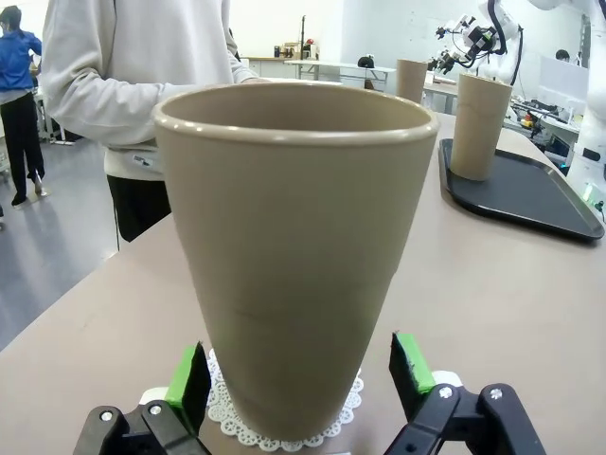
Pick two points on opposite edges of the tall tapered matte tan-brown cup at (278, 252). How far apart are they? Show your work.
Real size ≈ 6.7 cm
Edge pixels: (176, 224), (389, 283)
Size in pixels = √((389 − 176)² + (283 − 224)²) = 221 px
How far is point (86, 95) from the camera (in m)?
0.425
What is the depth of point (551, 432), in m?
0.150
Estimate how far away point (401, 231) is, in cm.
9.7
